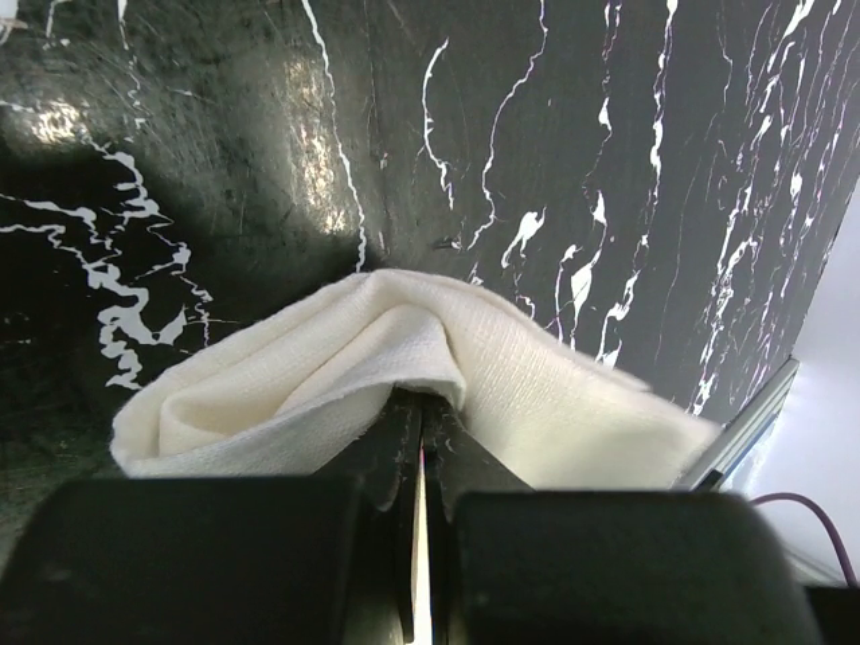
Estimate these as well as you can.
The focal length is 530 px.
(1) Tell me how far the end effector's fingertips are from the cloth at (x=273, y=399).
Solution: 4.9 cm
